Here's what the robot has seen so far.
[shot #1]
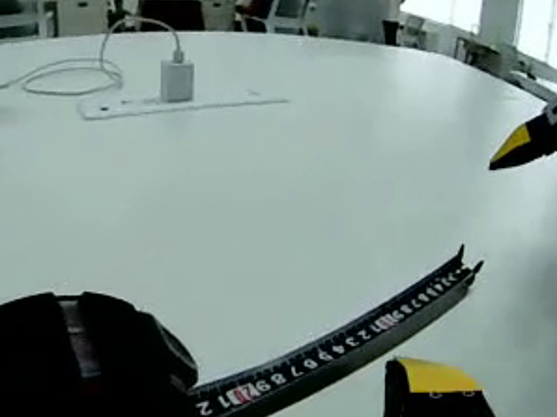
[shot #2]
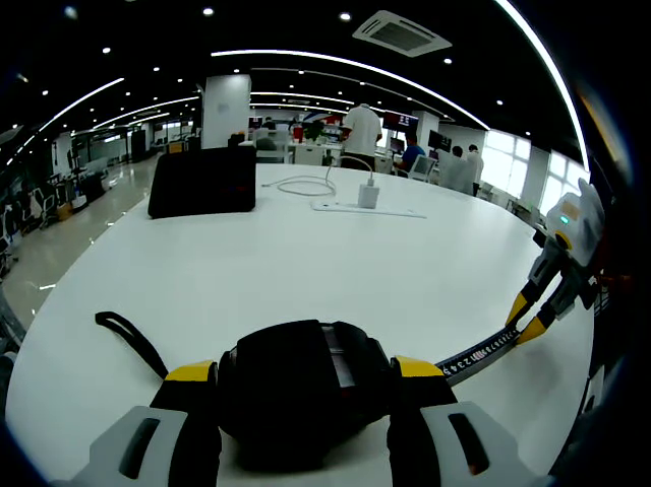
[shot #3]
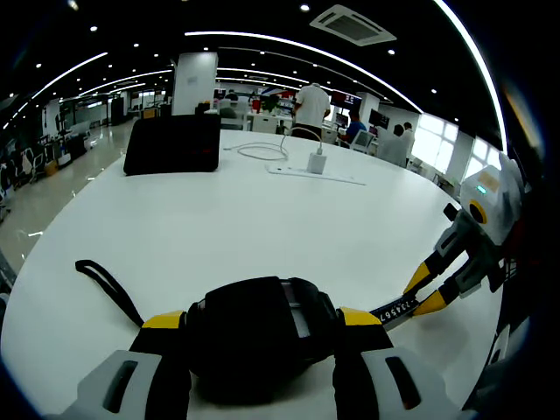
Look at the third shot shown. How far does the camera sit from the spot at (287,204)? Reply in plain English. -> From where the picture was taken, the spot at (287,204) is about 31 cm away.
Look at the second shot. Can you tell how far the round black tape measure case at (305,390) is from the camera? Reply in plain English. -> The camera sees the round black tape measure case at (305,390) at a depth of 6 cm.
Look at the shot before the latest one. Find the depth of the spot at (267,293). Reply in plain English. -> The spot at (267,293) lies at roughly 22 cm from the camera.
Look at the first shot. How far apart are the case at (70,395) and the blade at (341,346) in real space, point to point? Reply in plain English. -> The case at (70,395) and the blade at (341,346) are 15 cm apart.
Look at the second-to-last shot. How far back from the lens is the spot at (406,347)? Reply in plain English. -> The spot at (406,347) appears at a camera distance of 17 cm.
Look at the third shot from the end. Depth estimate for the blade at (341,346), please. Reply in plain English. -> Along the camera's viewing axis, the blade at (341,346) is 20 cm out.
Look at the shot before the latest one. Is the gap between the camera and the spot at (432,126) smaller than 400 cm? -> no
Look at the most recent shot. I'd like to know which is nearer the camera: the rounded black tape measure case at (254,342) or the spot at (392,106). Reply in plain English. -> Comparing the rounded black tape measure case at (254,342) with the spot at (392,106), the nearer to the camera is the rounded black tape measure case at (254,342).
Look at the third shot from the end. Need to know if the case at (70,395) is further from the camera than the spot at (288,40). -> no
